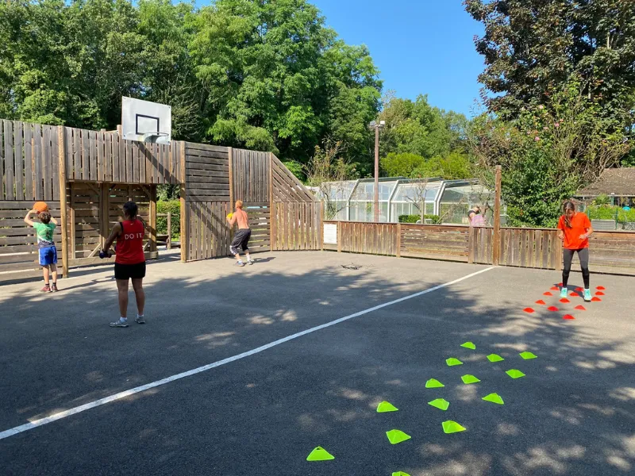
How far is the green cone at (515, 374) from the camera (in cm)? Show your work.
Edge pixels: (505, 372), (524, 376)
Physical size: about 19.8 cm
Size in the image = sqrt((524 - 505)^2 + (376 - 372)^2) = 19 px
Focal length: about 470 px
Distance from the camera = focal length * physical size / size in the image = 470 * 19.8 / 19 = 489.8 cm
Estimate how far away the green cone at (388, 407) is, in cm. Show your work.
Edge pixels: (376, 410), (398, 409)
Physical size: about 18.6 cm
Size in the image = sqrt((398 - 376)^2 + (410 - 409)^2) = 22 px
Distance from the camera = focal length * physical size / size in the image = 470 * 18.6 / 22 = 397.4 cm
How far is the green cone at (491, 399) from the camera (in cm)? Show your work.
Edge pixels: (482, 397), (504, 403)
Physical size: about 19.5 cm
Size in the image = sqrt((504 - 482)^2 + (403 - 397)^2) = 23 px
Distance from the camera = focal length * physical size / size in the image = 470 * 19.5 / 23 = 398.5 cm
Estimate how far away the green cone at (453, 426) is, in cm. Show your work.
Edge pixels: (443, 431), (465, 428)
Physical size: about 17.0 cm
Size in the image = sqrt((465 - 443)^2 + (431 - 428)^2) = 22 px
Distance from the camera = focal length * physical size / size in the image = 470 * 17.0 / 22 = 363.2 cm
